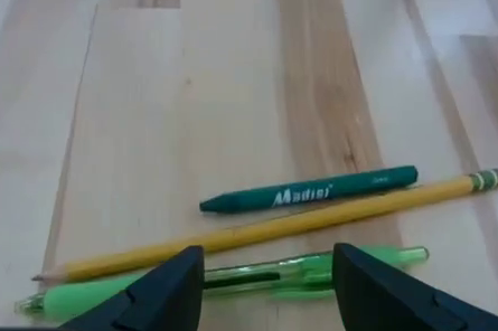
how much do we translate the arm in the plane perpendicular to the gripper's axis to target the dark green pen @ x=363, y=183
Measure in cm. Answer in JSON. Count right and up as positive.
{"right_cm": 4.0, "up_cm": 1.1}
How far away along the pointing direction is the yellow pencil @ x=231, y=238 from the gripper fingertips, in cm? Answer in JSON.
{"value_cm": 2.5}
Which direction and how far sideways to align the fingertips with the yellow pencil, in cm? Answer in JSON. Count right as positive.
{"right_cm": -1.3}
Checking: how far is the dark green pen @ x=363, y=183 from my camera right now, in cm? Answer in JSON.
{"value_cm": 14.6}
